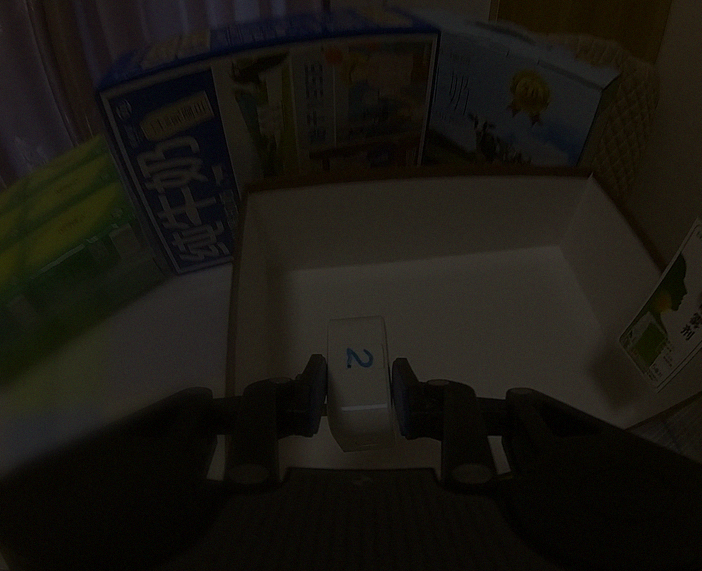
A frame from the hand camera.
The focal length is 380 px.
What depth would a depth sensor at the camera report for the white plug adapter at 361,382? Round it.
0.13 m or so.

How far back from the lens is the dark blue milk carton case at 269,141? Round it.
Roughly 0.30 m from the viewpoint.

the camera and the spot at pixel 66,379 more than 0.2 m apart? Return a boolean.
True

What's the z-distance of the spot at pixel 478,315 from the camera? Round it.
The spot at pixel 478,315 sits about 0.36 m away.

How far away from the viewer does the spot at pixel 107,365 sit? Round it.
It's roughly 0.32 m from the lens.

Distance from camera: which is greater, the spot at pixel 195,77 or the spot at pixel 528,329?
The spot at pixel 528,329 is deeper.

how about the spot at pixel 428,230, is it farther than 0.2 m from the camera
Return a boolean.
True

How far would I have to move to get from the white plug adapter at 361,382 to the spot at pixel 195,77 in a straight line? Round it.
0.25 m or so.

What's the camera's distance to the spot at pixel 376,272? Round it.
The camera is 0.39 m from the spot at pixel 376,272.

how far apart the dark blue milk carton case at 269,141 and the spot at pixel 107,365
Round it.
Approximately 0.27 m.

